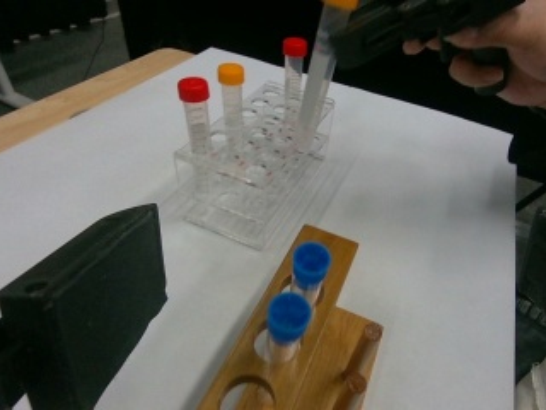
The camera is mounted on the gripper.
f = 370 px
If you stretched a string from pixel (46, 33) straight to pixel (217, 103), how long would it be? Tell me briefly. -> It comes to 222.4 centimetres.
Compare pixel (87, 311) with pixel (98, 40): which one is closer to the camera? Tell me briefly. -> Pixel (87, 311) sits closer.
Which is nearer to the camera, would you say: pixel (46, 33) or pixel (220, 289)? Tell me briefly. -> Pixel (220, 289) is nearer the lens.
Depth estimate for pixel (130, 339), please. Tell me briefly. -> 7.9 centimetres or so.
